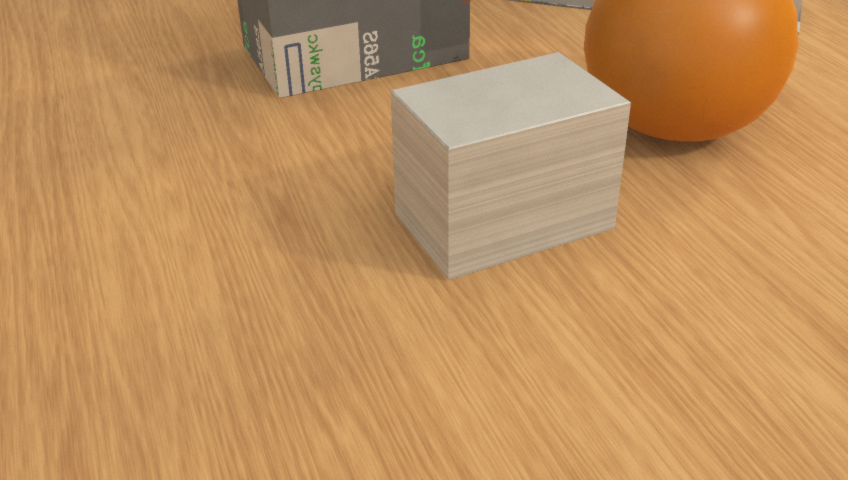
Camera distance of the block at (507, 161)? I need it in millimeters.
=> 301
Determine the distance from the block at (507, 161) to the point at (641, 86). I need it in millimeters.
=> 85
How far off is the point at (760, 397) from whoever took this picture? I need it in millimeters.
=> 272
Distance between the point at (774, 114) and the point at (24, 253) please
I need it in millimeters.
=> 311
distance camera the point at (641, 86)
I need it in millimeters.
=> 356
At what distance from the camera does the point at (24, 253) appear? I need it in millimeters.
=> 335
